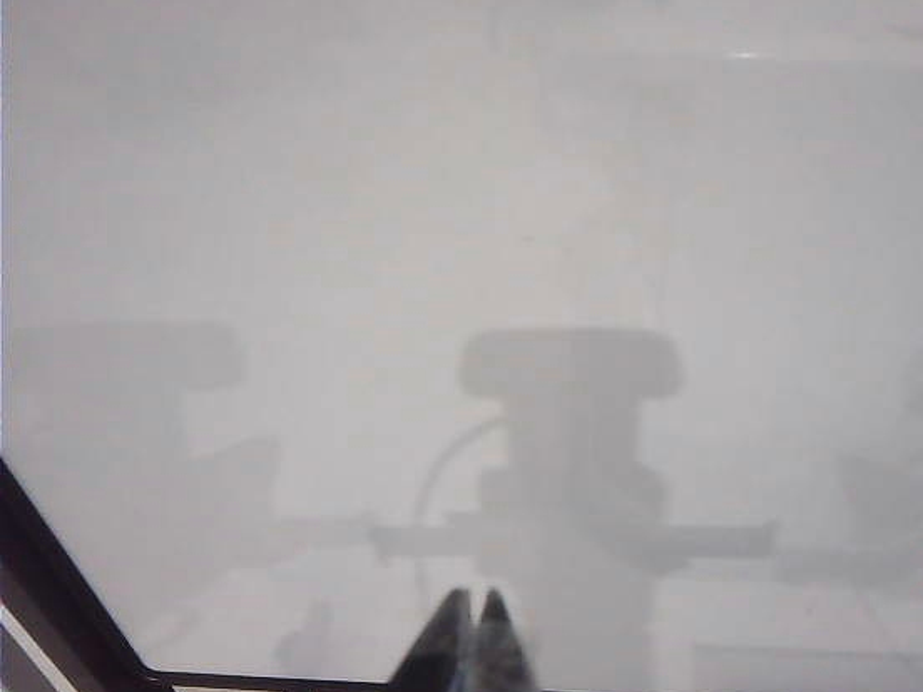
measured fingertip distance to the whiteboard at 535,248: 163 millimeters
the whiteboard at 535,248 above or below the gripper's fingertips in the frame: above
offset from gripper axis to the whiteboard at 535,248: right by 3 millimeters, down by 21 millimeters
